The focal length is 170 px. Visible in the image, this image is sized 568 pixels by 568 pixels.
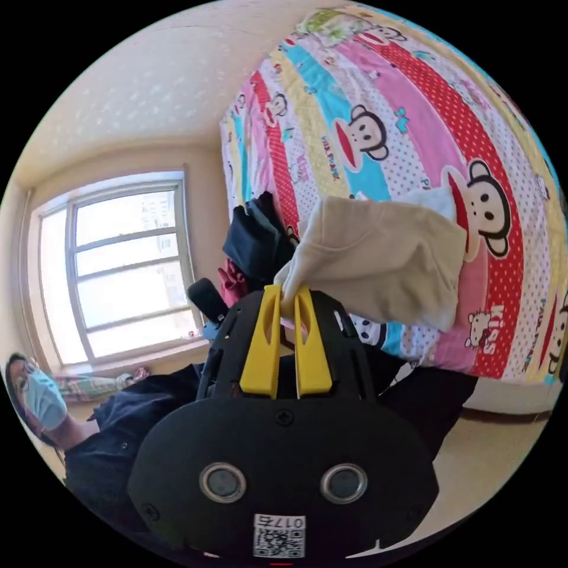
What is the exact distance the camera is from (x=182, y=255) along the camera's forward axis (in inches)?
55.41

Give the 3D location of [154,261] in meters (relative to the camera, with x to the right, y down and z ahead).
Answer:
(-1.231, -0.278, 1.279)

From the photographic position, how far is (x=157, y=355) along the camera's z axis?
123.0 cm

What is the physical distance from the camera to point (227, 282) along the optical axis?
2.447 ft

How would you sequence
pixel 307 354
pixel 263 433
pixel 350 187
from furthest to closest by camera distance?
1. pixel 350 187
2. pixel 307 354
3. pixel 263 433

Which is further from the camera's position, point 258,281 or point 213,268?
point 213,268

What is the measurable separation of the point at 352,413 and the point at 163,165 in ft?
6.25

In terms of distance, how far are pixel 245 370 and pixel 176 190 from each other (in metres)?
1.96

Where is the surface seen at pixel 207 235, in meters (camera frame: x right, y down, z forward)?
(-0.669, -0.488, 1.331)

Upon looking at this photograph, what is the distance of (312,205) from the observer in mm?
486

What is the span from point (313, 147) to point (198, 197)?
1249 mm

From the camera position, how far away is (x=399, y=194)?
268mm

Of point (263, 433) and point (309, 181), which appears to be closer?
point (263, 433)

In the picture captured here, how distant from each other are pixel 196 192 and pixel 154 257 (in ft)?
2.38

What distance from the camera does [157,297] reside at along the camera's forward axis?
4.402ft

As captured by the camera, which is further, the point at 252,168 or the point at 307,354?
the point at 252,168

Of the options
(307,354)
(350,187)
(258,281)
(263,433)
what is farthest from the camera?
(258,281)

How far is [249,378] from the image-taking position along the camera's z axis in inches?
2.45

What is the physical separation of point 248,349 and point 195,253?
147.3 cm

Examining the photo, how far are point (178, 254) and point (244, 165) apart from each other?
3.568 ft

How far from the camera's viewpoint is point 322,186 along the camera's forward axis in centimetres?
43.5

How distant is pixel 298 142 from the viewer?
444mm

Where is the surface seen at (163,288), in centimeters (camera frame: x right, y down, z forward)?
(-117.3, -2.6, 137.3)
